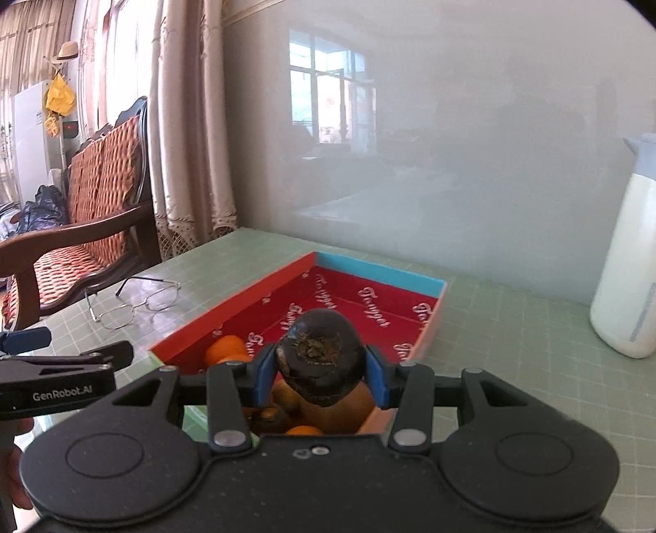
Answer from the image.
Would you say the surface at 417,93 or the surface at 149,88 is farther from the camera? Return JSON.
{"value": "surface at 149,88"}
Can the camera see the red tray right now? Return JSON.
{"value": true}
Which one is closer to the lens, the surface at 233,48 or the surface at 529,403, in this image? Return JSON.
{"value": "surface at 529,403"}
